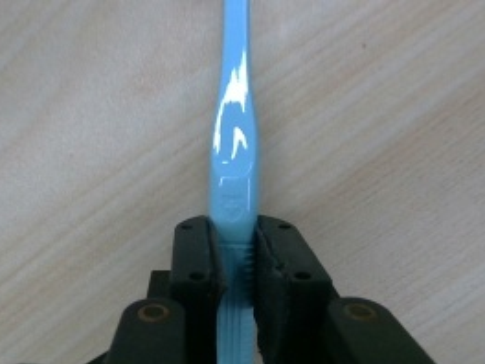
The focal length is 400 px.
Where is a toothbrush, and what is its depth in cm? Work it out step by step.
Location: (234, 188)
Edge pixels: (211, 220), (255, 220)
Size in pixels = 255 − 211 = 44 px
True size ≈ 1.0 cm
Distance from the camera = focal length × true size / size in pixels = 400 × 1.0 / 44 = 9.1 cm
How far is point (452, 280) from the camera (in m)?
0.12
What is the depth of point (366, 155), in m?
0.11
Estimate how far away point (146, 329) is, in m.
0.07
